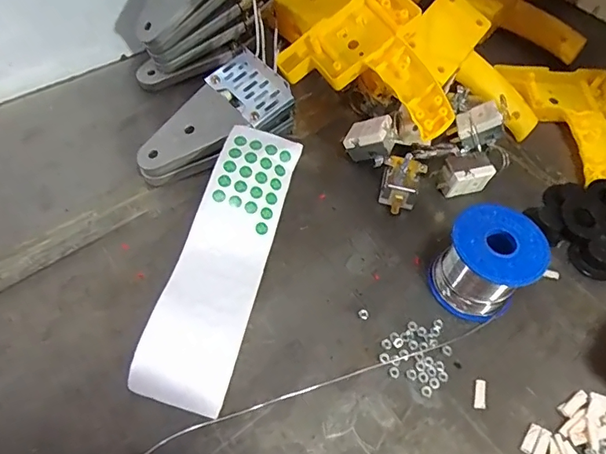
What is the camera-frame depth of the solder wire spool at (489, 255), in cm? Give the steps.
Opposite edges: (435, 299), (531, 220)
Real size across the line of sight ≈ 8.9 cm
Apparent size = sqrt((531 - 435)^2 + (299 - 220)^2) = 124 px
Focal length ≈ 450 px
Depth = focal length * real size / apparent size = 450 * 8.9 / 124 = 32.3 cm
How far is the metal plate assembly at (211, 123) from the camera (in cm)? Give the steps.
Opposite edges: (143, 178), (284, 79)
Real size across the line of sight ≈ 15.2 cm
Apparent size = sqrt((284 - 143)^2 + (178 - 79)^2) = 172 px
Depth = focal length * real size / apparent size = 450 * 15.2 / 172 = 39.8 cm
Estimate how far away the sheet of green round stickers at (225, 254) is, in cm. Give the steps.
Opposite edges: (260, 130), (169, 406)
Real size across the line of sight ≈ 21.1 cm
Apparent size = sqrt((260 - 169)^2 + (406 - 130)^2) = 291 px
Depth = focal length * real size / apparent size = 450 * 21.1 / 291 = 32.6 cm
